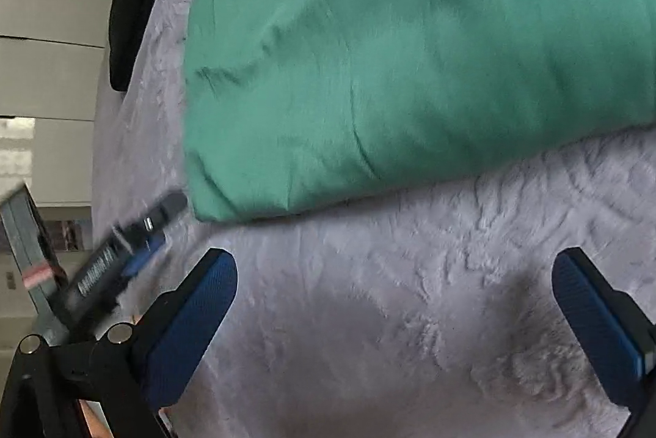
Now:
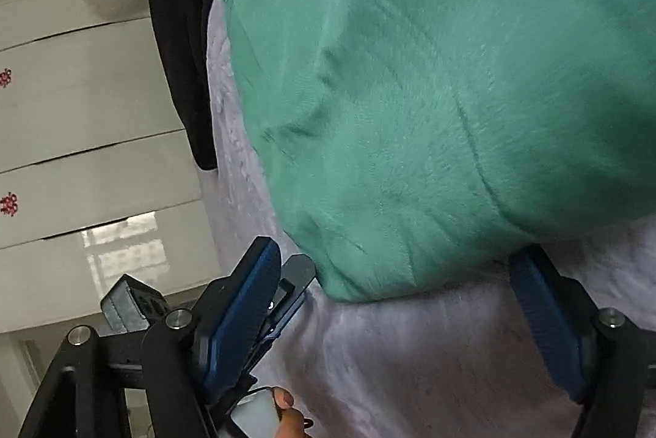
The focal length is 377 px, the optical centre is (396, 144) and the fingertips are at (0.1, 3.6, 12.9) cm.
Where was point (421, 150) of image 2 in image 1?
[318, 111]
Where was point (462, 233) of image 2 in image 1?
[335, 169]
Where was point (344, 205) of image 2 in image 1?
[245, 140]
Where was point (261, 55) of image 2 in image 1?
[218, 10]
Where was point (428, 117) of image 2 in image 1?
[330, 91]
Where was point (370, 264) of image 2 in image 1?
[252, 188]
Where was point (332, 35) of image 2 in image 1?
[284, 18]
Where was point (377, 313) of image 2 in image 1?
[243, 235]
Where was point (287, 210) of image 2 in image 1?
[195, 138]
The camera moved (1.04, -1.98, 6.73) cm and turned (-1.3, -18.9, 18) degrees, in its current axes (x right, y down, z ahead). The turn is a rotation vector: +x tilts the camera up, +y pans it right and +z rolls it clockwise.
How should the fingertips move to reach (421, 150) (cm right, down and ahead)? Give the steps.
In image 1: (318, 111)
Lens distortion: small
Without the rotation = (318, 111) rotated by (1.3, 18.9, -18) degrees = (434, 109)
Parallax in y = 109 - 150 = -41 px
Pixels from centre = 109 - 144 = -35 px
Depth = (focal length * move down - pixels from centre * move ahead) / parallax = (377 * (-1.98) - (-35) * 6.73) / (-41) = (-746.46 - (-235.55)) / (-41) = -510.91 / (-41) = 12.5 cm
Right of the camera = (x - centre x) * depth / focal length = (421 - 396) * 12.5 / 377 = 0.8 cm
Down from the camera = (y - centre y) * depth / focal length = (150 - 144) * 12.5 / 377 = 0.2 cm
From the fingertips = (right, down, depth) - fingertips = (0.8, 0.2, 12.5) - (0.1, 3.6, 12.9) = (0.7, -3.4, -0.4) cm
Would closing now pinch that exact spot? no
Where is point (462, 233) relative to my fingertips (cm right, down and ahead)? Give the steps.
In image 1: (335, 169)
Lens distortion: small
Without the rotation = (335, 169) rotated by (1.3, 18.9, -18) degrees = (468, 159)
Parallax in y = 159 - 233 = -74 px
Pixels from centre = 159 - 144 = 15 px
Depth = (focal length * move down - pixels from centre * move ahead) / parallax = (377 * (-1.98) - 15 * 6.73) / (-74) = (-746.46 - 100.95) / (-74) = -847.41 / (-74) = 11.5 cm
Right of the camera ≈ 2.1 cm
Down from the camera ≈ 2.8 cm
From the fingertips = (right, down, depth) - fingertips = (2.1, 2.8, 11.5) - (0.1, 3.6, 12.9) = (2.0, -0.8, -1.4) cm
Would closing now pinch that exact spot? maybe
